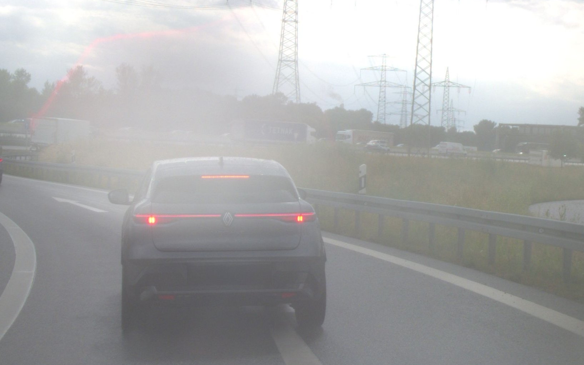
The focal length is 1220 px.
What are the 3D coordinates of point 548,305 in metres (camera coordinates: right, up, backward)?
(2.58, -1.23, -12.27)

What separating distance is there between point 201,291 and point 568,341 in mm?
3100

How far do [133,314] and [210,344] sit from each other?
64cm

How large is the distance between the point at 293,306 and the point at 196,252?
0.86m

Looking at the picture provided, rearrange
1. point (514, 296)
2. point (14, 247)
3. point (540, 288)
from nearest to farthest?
point (514, 296)
point (540, 288)
point (14, 247)

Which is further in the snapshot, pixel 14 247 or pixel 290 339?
pixel 14 247

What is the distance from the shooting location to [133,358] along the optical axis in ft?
30.8

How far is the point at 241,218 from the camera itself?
958cm

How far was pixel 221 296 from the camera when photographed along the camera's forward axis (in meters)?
9.52

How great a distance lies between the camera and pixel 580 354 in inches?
378

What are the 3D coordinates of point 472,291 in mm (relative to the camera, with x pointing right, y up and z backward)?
(2098, -1260, -14188)

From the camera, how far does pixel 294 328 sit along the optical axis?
960 cm

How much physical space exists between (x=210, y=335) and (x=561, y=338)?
3.08 metres

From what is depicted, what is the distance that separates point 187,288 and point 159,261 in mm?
300

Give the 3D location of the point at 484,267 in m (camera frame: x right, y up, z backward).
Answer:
(2.64, -1.16, -16.78)

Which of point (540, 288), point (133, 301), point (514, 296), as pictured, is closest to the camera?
point (133, 301)

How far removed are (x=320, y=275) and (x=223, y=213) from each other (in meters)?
0.91

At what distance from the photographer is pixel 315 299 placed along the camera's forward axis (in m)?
9.62

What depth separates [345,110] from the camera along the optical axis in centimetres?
2329

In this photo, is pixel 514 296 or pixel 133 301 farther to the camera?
pixel 514 296

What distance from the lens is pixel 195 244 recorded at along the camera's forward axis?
31.3 feet

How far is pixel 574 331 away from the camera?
1051cm
